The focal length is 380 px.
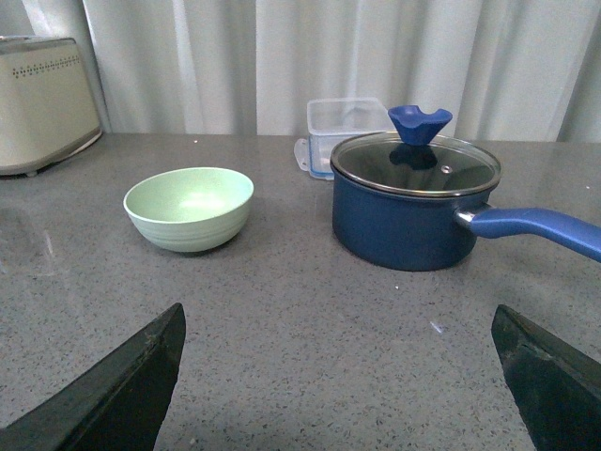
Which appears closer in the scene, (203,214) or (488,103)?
(203,214)

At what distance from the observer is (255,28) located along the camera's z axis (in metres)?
0.652

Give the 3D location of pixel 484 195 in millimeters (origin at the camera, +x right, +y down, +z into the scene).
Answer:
(162, -30, 328)

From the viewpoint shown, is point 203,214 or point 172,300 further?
point 203,214

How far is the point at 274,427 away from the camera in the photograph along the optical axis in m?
0.230

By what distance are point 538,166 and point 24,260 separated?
721 mm

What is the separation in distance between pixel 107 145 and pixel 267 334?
593 mm

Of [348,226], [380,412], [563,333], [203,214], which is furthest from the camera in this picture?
[203,214]

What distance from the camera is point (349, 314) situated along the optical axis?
315mm

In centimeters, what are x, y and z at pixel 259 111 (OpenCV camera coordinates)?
(-8.0, -23.1, 72.8)

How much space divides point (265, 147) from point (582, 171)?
52.8 cm

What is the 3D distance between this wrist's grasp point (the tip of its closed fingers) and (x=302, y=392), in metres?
0.173

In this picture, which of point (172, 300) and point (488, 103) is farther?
point (488, 103)

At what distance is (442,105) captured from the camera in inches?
27.18

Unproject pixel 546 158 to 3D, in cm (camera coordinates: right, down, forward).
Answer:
(42.0, -12.3, 63.5)

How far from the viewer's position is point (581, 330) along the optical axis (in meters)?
0.298

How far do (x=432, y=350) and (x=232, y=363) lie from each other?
14.9 cm

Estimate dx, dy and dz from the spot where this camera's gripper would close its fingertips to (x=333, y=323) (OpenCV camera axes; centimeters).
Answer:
(1.9, 5.4, 20.5)

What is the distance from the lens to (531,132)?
72.1 centimetres

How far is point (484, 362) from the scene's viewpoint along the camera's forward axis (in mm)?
271

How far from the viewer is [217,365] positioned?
27.1 centimetres

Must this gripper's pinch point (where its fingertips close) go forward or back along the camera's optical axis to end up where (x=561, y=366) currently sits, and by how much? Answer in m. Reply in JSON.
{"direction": "back", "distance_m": 0.024}

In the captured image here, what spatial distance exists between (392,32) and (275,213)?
41.0 cm

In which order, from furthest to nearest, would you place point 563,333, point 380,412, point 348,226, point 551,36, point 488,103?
point 488,103, point 551,36, point 348,226, point 563,333, point 380,412

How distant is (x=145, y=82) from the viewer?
722 mm

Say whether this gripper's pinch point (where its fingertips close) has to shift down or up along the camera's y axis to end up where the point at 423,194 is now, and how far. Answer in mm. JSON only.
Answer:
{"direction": "up", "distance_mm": 53}
